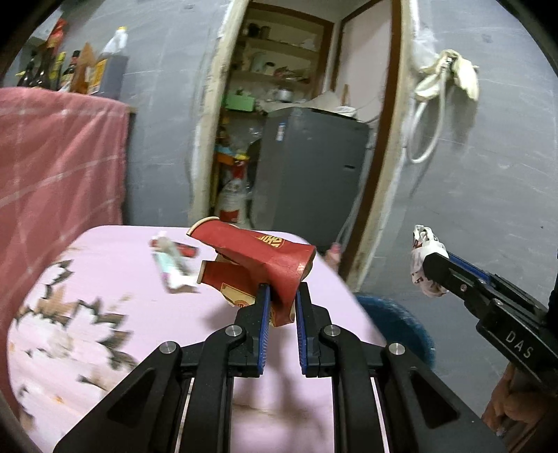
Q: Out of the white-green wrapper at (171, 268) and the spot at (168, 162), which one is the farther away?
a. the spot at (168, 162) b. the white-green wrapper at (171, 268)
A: a. the spot at (168, 162)
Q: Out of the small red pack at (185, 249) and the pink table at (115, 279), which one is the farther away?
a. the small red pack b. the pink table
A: a. the small red pack
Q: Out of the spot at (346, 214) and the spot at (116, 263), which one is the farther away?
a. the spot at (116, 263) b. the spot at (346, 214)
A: b. the spot at (346, 214)
